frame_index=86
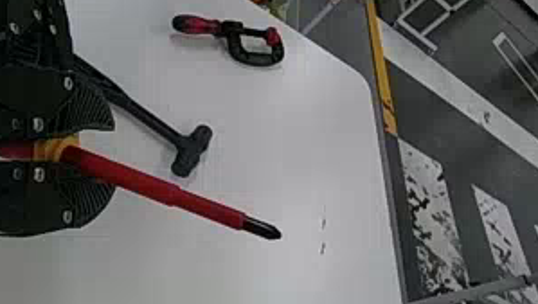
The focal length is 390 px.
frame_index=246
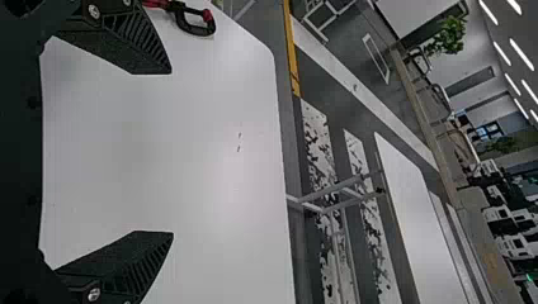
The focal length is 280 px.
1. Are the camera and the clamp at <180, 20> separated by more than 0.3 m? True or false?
true
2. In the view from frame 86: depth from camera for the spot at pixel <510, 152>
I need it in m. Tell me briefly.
Roughly 3.54 m.
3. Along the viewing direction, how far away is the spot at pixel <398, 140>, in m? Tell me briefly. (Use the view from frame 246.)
Maybe 4.50 m.
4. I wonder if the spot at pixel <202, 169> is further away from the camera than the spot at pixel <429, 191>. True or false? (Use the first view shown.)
false
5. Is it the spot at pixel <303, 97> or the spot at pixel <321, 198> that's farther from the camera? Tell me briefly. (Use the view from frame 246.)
That would be the spot at pixel <303, 97>.
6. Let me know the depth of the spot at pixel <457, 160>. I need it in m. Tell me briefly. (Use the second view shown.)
6.95 m, roughly.
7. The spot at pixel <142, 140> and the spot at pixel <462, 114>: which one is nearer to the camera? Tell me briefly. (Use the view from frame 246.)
That's the spot at pixel <142, 140>.
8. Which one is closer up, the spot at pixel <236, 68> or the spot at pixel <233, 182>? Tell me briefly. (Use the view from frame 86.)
Looks like the spot at pixel <233, 182>.
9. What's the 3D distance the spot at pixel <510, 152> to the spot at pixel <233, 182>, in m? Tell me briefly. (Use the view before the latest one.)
That's roughly 3.73 m.
